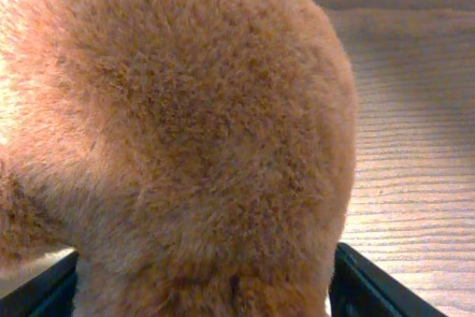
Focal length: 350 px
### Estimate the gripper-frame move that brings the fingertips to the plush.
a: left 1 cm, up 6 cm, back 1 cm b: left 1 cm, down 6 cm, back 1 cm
a: left 1 cm, up 6 cm, back 1 cm

